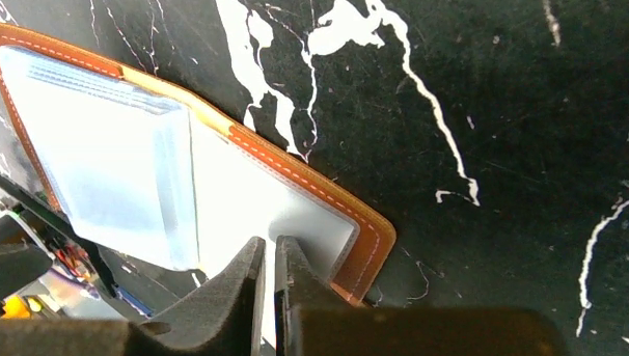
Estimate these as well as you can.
[request] Compared with the spot at [22, 265], is the spot at [98, 4] farther from the camera?
[A] No [B] Yes
[reply] [A]
[request] Need the farther of the spot at [6, 236] and the spot at [453, 85] from the camera.
[A] the spot at [453, 85] [B] the spot at [6, 236]
[reply] [B]
[request] Camera-to-spot at [265, 56] range?
[A] 2.2in [B] 9.1in [C] 4.5in
[reply] [C]
[request] What's the camera's distance to the spot at [14, 290]?
[A] 6.8in [B] 14.5in [C] 66.2in [D] 31.0in
[reply] [A]
[request] What is the direct line distance between the spot at [453, 85] and the spot at [98, 4]?
[A] 8.5in [B] 4.7in
[reply] [B]
[request] Can you tell how far the spot at [614, 336] is from the camera?
[A] 2.1in [B] 3.8in [C] 0.6in [D] 1.2in
[reply] [B]
